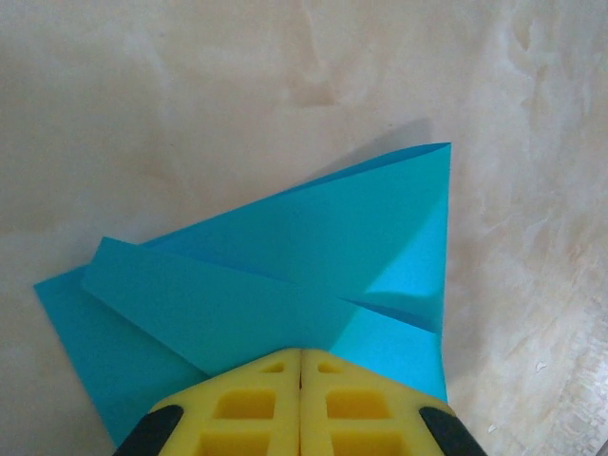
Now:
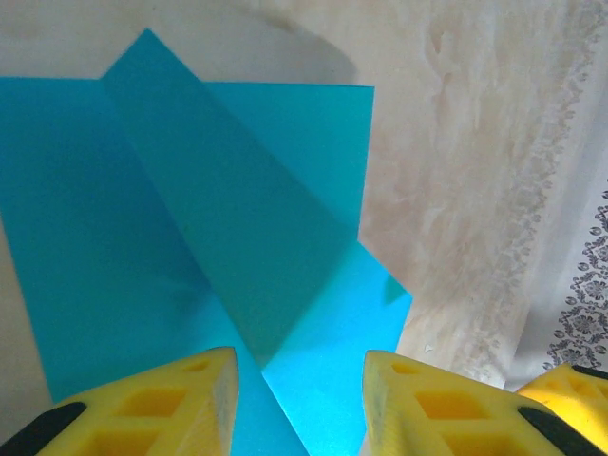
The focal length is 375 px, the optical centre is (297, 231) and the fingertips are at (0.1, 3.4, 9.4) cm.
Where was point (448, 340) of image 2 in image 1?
[566, 351]
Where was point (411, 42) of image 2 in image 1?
[489, 51]
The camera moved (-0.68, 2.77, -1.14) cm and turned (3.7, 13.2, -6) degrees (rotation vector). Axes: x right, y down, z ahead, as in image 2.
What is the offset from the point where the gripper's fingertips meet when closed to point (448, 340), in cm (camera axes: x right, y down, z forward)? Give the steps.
Match in image 1: (566, 351)
Lens distortion: small
Without the rotation = (566, 351) rotated by (-3.7, -13.2, 6) degrees = (443, 383)
Parallax in y = 383 - 340 = 43 px
Pixels from centre = 383 - 231 = 152 px
Depth = (focal length * move down - pixels from centre * move ahead) / parallax = (375 * 2.77 - 152 * (-1.14)) / 43 = (1038.75 - (-173.28)) / 43 = 1212.03 / 43 = 28.2 cm
Right of the camera ≈ 11.4 cm
Down from the camera ≈ 8.3 cm
Offset = (right, down, depth) - fingertips = (11.4, 8.3, 28.2) - (0.1, 3.4, 9.4) = (11.3, 4.9, 18.8) cm
If I closed now, would that point be between the fingertips? no
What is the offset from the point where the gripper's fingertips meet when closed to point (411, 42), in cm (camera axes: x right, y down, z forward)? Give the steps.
Match in image 1: (489, 51)
Lens distortion: small
Without the rotation = (489, 51) rotated by (-3.7, -13.2, 6) degrees = (401, 108)
Parallax in y = 108 - 42 = 66 px
Pixels from centre = 108 - 231 = -123 px
Depth = (focal length * move down - pixels from centre * move ahead) / parallax = (375 * 2.77 - (-123) * (-1.14)) / 66 = (1038.75 - 140.22) / 66 = 898.53 / 66 = 13.6 cm
Right of the camera = (x - centre x) * depth / focal length = (411 - 297) * 13.6 / 375 = 4.1 cm
Down from the camera = (y - centre y) * depth / focal length = (42 - 231) * 13.6 / 375 = -6.9 cm
Offset = (right, down, depth) - fingertips = (4.1, -6.9, 13.6) - (0.1, 3.4, 9.4) = (4.0, -10.3, 4.2) cm
If I closed now, would that point be between the fingertips? no
